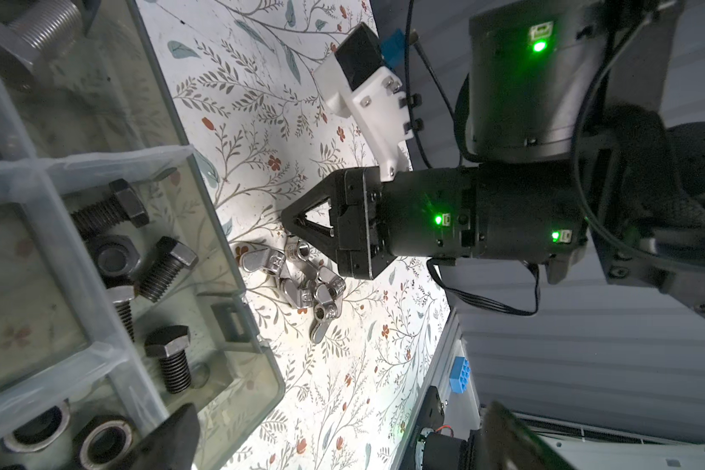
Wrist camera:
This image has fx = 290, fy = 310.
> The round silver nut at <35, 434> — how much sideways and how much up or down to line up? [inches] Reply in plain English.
To face the round silver nut at <35, 434> head-on, the hand should translate 5 inches to the left and 1 inch down.
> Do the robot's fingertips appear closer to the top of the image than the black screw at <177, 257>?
No.
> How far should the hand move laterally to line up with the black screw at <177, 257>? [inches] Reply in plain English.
The off-center distance of the black screw at <177, 257> from the gripper centerline is 4 inches to the left.
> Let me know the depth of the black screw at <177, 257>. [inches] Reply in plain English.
Measured from the camera, the black screw at <177, 257> is 7 inches away.
